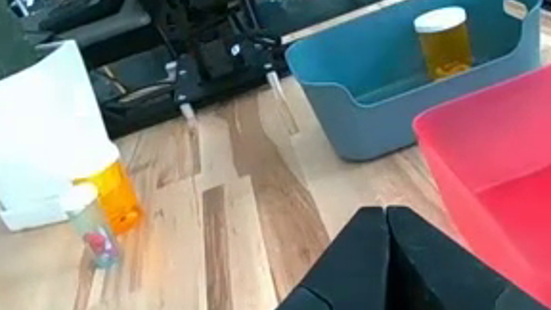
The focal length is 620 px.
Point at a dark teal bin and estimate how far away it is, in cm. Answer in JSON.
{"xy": [354, 66], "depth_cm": 60.1}
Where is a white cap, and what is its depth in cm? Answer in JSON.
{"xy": [440, 20], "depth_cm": 54.9}
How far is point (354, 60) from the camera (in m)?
0.599
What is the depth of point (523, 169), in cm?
42.0
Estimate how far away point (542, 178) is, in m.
0.411
